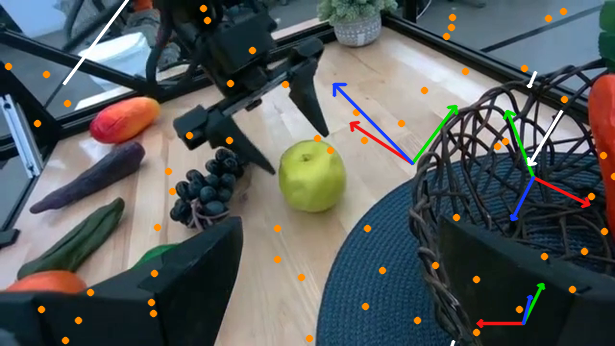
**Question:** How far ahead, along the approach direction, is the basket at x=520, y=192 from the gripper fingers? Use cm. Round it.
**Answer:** Around 15 cm.

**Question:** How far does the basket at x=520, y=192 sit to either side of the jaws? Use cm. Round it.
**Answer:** Right by 18 cm.

